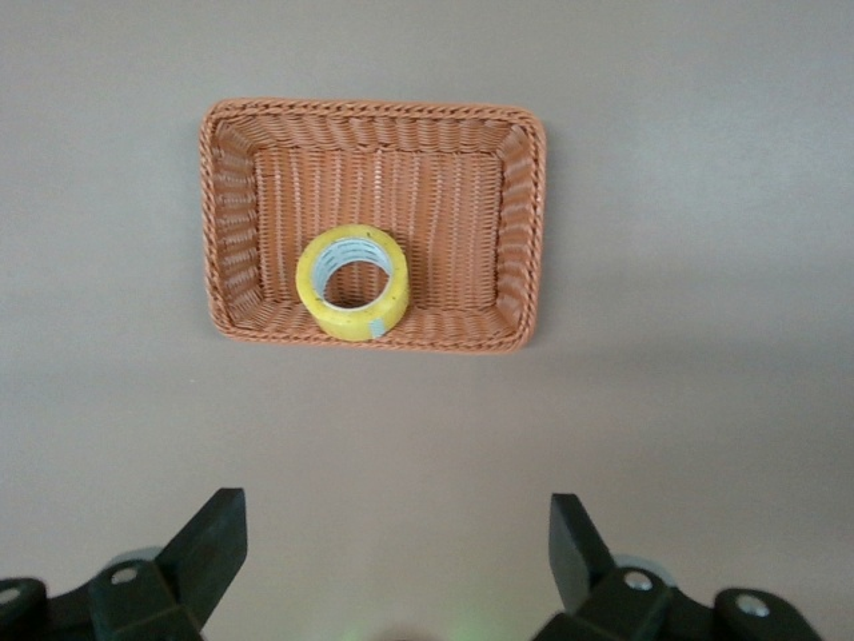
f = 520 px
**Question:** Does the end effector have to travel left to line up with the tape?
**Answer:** Yes

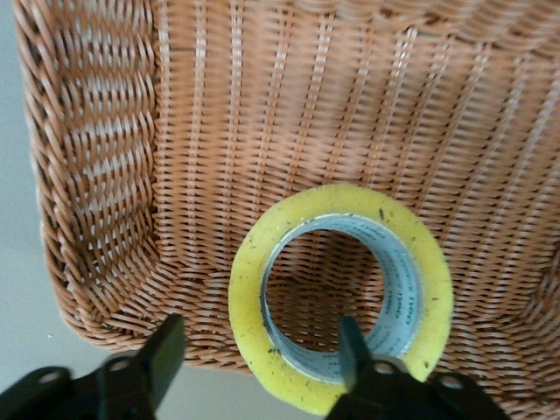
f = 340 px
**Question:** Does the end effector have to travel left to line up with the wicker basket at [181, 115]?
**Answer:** Yes

